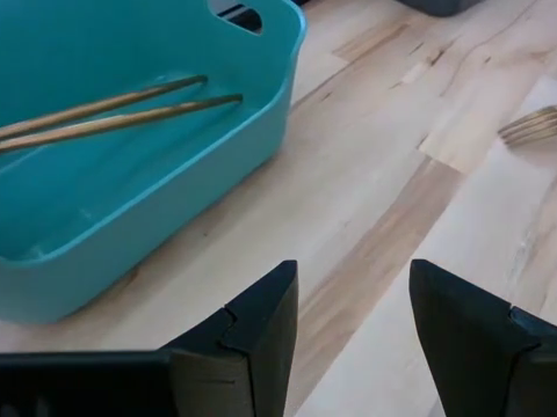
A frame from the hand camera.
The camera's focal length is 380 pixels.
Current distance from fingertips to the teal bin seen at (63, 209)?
0.183 metres

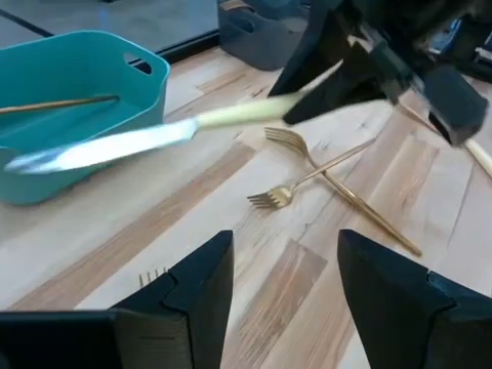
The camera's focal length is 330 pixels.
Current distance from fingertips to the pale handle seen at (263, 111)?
0.147 metres

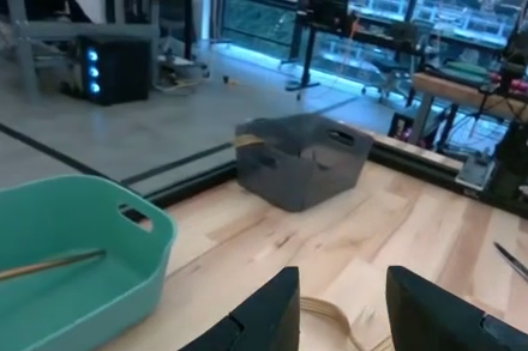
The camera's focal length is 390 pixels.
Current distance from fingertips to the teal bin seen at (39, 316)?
0.308 metres

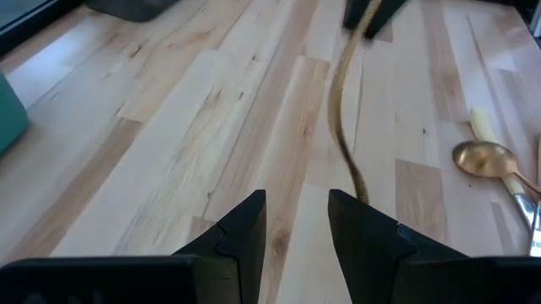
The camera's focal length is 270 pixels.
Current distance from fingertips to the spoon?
0.258 metres

